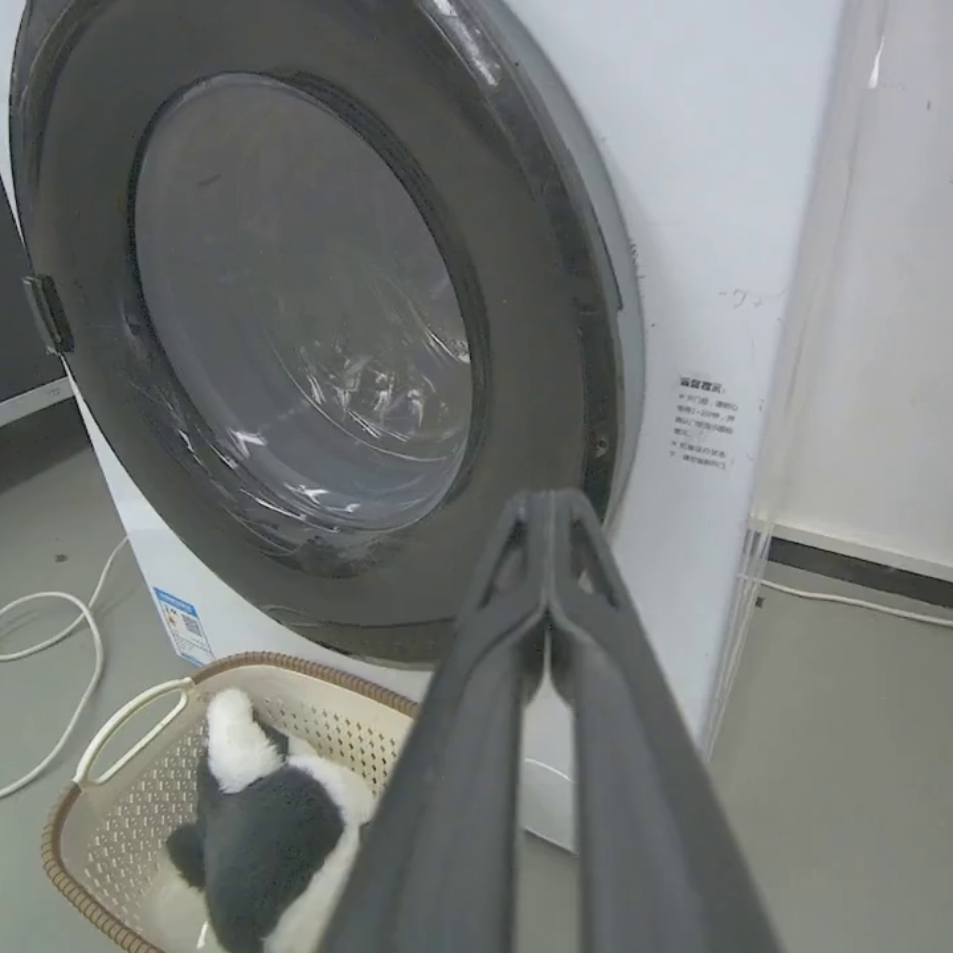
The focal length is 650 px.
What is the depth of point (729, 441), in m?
0.322
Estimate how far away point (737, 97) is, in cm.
25.5
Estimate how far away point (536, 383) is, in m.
0.312
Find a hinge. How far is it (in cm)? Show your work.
Position in the image: (39, 286)
Edges: (35, 274), (63, 355)
Size in the image = √((63 - 35)² + (355 - 274)²) = 86 px
True size ≈ 6.2 cm
Depth = focal length × true size / size in the image = 650 × 6.2 / 86 = 46.9 cm
